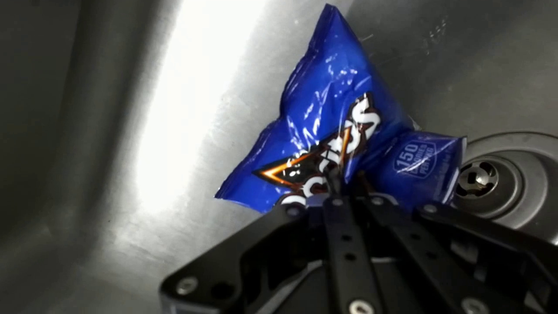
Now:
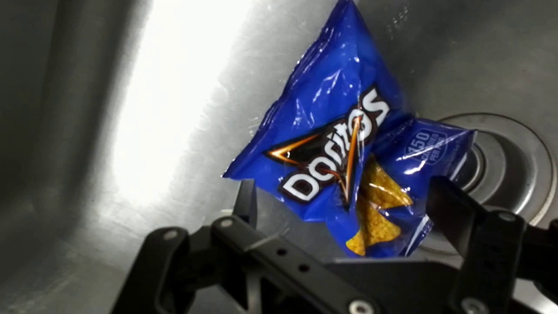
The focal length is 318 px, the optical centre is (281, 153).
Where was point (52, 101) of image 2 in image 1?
[70, 121]
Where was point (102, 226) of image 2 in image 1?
[118, 248]
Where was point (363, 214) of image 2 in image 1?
hidden
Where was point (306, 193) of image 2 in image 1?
hidden
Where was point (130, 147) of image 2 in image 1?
[148, 166]
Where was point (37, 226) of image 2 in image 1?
[52, 249]
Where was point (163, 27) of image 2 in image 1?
[185, 43]
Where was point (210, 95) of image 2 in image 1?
[233, 113]
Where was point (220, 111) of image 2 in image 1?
[242, 130]
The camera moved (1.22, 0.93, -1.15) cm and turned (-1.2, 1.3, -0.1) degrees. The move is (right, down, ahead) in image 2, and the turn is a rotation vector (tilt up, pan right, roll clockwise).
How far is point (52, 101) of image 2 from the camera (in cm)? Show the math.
In image 1: (70, 121)
Lens distortion: small
Corrected for the turn = (70, 121) rotated by (1.2, -1.3, 0.1) degrees = (59, 113)
Shift in y = 113 - 101 = 12 px
Pixels from centre = 113 - 153 = -40 px
Depth = (focal length * move down - pixels from centre * move ahead) / shift = (318 * 0.93 - (-40) * (-1.15)) / 12 = (295.74 - 46) / 12 = 249.74 / 12 = 20.8 cm
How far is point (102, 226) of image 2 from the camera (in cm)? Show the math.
In image 1: (118, 248)
Lens distortion: small
Corrected for the turn = (118, 248) rotated by (1.2, -1.3, 0.1) degrees = (110, 242)
Shift in y = 242 - 226 = 16 px
Pixels from centre = 242 - 153 = 89 px
Depth = (focal length * move down - pixels from centre * move ahead) / shift = (318 * 0.93 - 89 * (-1.15)) / 16 = (295.74 - (-102.35)) / 16 = 398.09 / 16 = 24.9 cm
